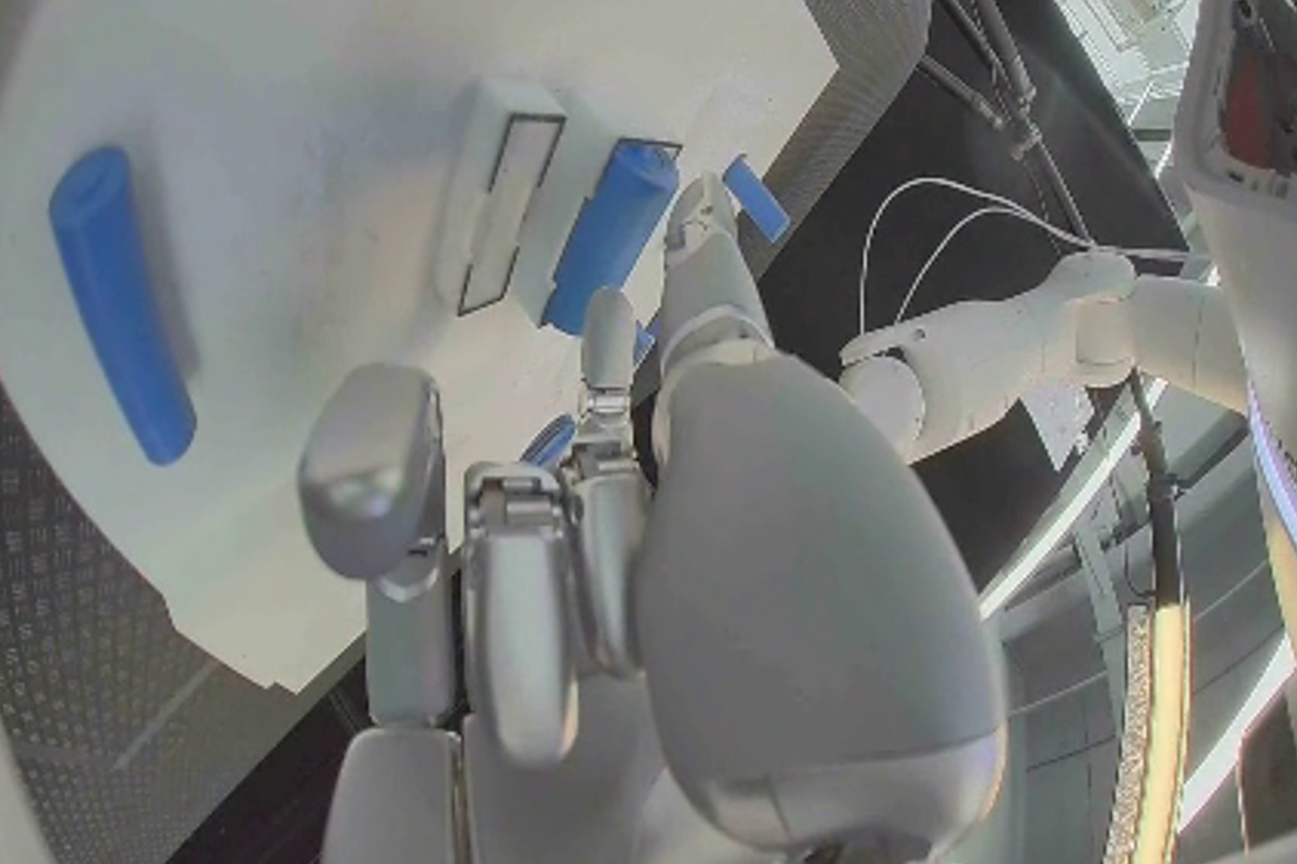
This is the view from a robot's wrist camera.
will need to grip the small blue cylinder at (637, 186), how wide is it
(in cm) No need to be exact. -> 2
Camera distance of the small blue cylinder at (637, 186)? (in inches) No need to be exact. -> 4
